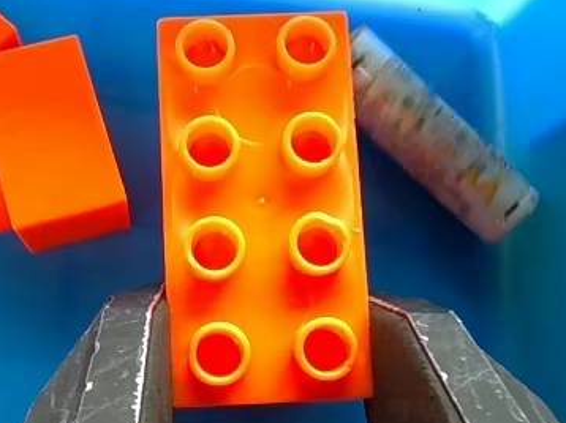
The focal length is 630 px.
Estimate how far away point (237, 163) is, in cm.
9.4
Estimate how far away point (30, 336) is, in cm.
12.0
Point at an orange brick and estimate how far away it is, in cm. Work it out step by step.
Pixel: (263, 217)
Opposite edges: (253, 17), (272, 401)
Size in the image = √((272 − 253)² + (401 − 17)²) = 384 px
Real size ≈ 5.9 cm
Depth = focal length × real size / size in the image = 630 × 5.9 / 384 = 9.7 cm
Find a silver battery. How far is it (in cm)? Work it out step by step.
Pixel: (407, 117)
Opposite edges: (401, 164), (453, 111)
Size in the image = √((453 − 401)² + (164 − 111)²) = 74 px
Real size ≈ 1.4 cm
Depth = focal length × real size / size in the image = 630 × 1.4 / 74 = 11.9 cm
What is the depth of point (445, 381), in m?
0.071
